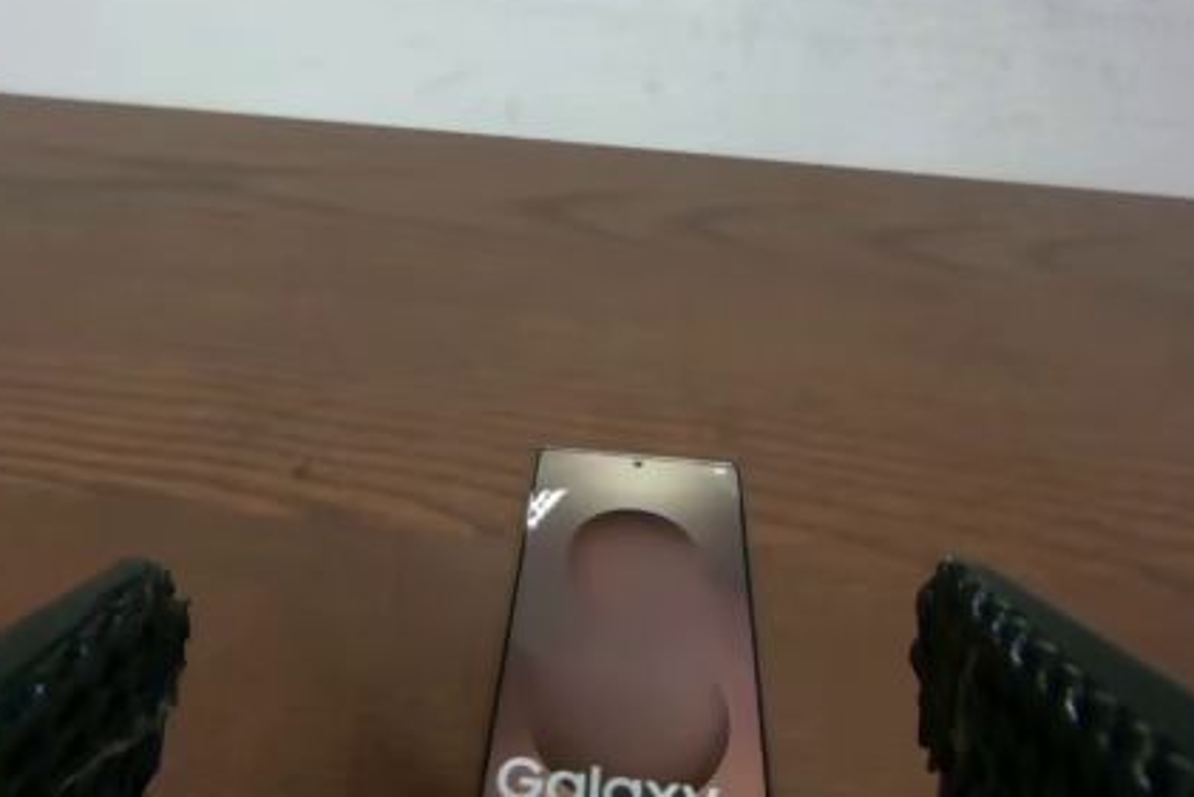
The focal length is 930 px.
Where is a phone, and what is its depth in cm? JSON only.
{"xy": [628, 716], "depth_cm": 25.5}
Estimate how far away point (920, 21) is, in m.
0.566
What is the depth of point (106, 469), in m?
0.334
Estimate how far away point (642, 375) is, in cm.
40.4
